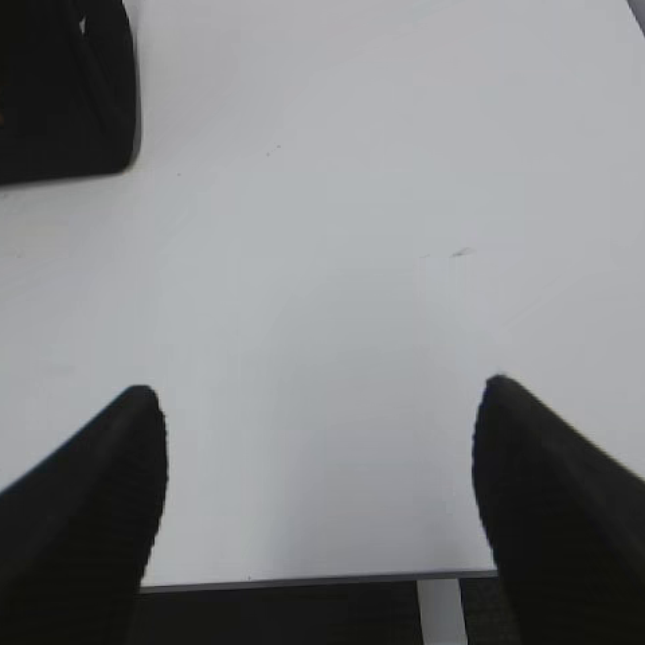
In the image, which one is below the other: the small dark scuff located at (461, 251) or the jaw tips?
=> The jaw tips
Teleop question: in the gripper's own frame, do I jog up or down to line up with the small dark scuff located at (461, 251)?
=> Down
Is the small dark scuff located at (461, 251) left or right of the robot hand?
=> Right
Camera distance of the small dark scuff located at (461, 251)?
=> Approx. 40.0 centimeters
